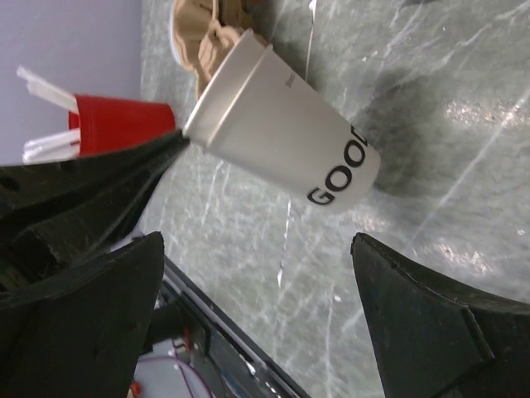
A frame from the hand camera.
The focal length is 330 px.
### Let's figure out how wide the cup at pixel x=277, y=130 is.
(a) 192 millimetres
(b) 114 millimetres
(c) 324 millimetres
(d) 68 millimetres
(d)

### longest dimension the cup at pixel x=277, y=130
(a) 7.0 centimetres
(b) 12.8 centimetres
(b)

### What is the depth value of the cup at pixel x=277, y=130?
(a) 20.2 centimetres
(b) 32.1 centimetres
(a)

